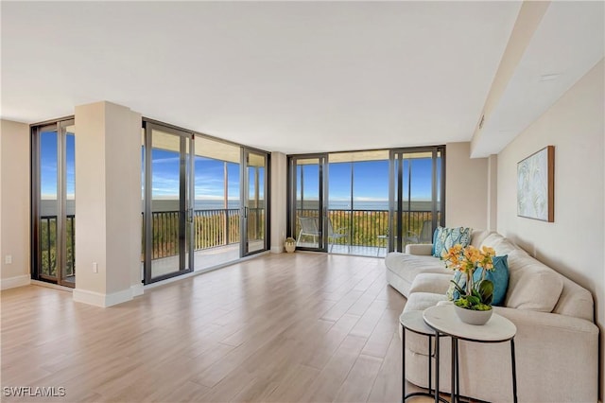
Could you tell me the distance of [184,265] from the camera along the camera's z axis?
5039 millimetres

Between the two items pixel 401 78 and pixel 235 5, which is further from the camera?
pixel 401 78

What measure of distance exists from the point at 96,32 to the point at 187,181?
3063 millimetres

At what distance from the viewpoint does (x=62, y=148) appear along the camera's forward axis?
4453 mm

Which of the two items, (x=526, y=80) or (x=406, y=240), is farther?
(x=406, y=240)

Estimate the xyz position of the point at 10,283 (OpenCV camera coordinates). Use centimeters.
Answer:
(-431, 121, 452)

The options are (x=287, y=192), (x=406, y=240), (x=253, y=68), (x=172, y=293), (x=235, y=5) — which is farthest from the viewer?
(x=287, y=192)

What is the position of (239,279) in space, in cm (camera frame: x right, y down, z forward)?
(-102, 127, 498)

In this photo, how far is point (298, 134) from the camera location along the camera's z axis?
5.35m

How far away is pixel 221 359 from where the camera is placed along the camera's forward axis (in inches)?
95.7

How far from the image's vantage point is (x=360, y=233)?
817 centimetres

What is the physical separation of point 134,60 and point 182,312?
8.53 ft

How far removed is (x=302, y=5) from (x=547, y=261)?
9.42ft

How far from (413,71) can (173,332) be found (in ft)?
10.8

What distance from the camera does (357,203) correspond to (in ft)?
26.3

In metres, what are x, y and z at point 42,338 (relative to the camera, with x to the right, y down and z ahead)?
(-2.39, 1.26, 2.81)

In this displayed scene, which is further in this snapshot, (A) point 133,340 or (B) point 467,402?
(A) point 133,340

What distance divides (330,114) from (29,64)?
3081 mm

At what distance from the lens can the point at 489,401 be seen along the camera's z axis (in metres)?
1.94

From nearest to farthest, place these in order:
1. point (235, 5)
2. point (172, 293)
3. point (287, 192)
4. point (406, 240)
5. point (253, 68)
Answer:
point (235, 5), point (253, 68), point (172, 293), point (406, 240), point (287, 192)

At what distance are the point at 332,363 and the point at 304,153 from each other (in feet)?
18.5

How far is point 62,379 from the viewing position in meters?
2.16

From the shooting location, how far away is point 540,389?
1821 millimetres
